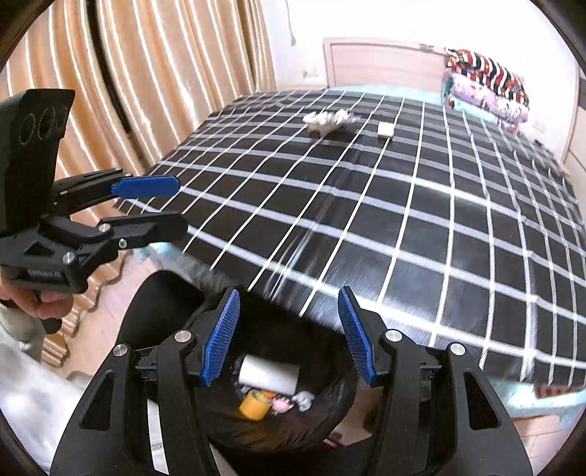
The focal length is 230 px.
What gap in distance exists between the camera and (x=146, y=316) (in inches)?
13.76

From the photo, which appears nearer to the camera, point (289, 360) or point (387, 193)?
point (387, 193)

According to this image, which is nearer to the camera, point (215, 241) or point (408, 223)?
point (408, 223)

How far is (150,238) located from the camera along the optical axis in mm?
104

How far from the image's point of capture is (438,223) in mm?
180

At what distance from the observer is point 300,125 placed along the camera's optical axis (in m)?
0.357

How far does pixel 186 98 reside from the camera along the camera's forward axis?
1186mm

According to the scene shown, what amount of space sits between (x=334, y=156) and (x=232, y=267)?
18.9 centimetres

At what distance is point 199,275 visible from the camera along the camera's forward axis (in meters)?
0.544

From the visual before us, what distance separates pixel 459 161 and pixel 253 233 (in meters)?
0.286

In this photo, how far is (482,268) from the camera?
14.1cm

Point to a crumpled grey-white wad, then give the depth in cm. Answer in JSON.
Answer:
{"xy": [304, 399], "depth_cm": 30.7}

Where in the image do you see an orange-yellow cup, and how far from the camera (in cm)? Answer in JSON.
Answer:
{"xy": [253, 405], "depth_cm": 30.4}

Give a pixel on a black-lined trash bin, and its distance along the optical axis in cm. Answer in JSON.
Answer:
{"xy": [278, 414], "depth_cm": 30.9}

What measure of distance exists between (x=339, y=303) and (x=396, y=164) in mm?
209

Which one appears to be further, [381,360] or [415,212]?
[415,212]

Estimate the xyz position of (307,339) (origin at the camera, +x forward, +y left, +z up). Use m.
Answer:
(0.385, -0.028, -0.185)

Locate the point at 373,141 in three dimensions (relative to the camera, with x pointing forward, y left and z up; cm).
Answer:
(28.7, -11.6, 14.0)

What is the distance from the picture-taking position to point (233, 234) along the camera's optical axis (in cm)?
21.9

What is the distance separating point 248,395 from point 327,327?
0.291m

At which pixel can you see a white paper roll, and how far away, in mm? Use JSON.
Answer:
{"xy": [269, 375], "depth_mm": 332}
